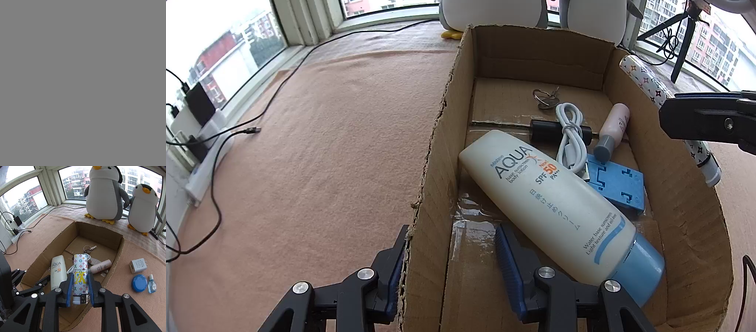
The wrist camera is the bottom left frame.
What's farther from the viewpoint: the open cardboard box near (100, 232) or the blue round lid near (139, 283)?
=> The open cardboard box.
Give the depth of the white charger near (138, 265) relative to the camera.
=> Approx. 6.7 inches.
I'd like the distance from the camera to the small pink bottle near (101, 267).
=> Approx. 7.2 inches.
From this photo, how wide is the small pink bottle near (101, 267)?
=> Approx. 0.8 inches.
